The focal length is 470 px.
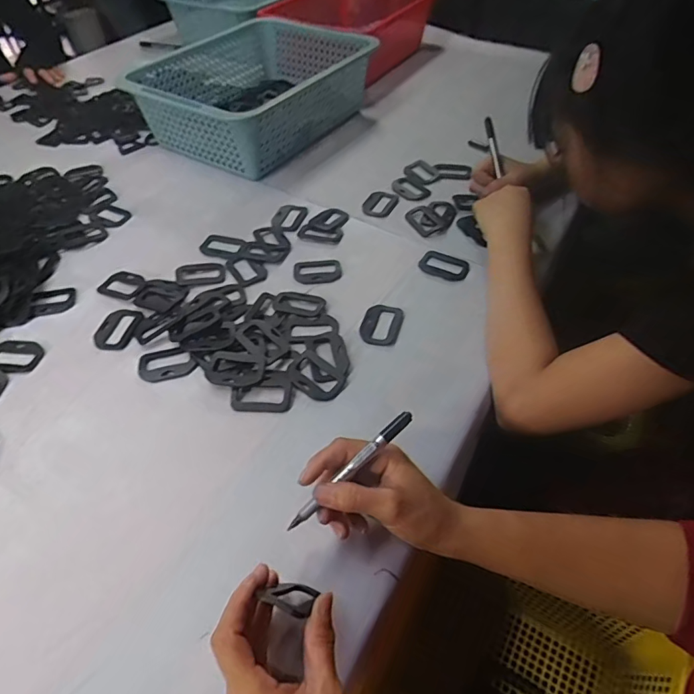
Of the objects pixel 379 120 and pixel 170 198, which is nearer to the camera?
pixel 170 198

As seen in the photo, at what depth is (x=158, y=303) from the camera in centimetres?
57.7

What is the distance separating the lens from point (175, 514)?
0.411m

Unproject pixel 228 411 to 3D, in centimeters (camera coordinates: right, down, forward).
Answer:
(-11.9, 6.5, 47.5)

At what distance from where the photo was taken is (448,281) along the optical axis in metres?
0.595

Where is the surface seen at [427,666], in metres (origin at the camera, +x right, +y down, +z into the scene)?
(0.078, 0.309, 0.459)

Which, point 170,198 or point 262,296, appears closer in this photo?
point 262,296

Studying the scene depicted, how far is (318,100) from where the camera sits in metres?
0.797

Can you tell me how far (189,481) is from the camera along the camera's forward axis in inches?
16.82

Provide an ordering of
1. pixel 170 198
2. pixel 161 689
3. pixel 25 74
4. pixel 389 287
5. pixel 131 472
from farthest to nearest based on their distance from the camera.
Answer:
1. pixel 25 74
2. pixel 170 198
3. pixel 389 287
4. pixel 131 472
5. pixel 161 689

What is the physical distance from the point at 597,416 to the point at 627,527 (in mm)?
109

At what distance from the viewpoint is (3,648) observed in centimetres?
35.0

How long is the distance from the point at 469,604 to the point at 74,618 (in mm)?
368

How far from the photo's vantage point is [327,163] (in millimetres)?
856

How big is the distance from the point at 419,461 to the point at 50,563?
32.4cm

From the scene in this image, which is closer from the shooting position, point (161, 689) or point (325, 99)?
point (161, 689)

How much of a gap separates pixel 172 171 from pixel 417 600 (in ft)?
2.383

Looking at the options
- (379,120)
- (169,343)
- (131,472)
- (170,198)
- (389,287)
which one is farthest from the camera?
(379,120)

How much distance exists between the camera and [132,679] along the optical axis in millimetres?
336

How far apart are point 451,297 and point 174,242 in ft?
1.279

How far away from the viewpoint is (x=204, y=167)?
2.577 feet

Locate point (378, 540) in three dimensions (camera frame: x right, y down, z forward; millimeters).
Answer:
(25, 156, 381)

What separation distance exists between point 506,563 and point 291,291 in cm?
37.8
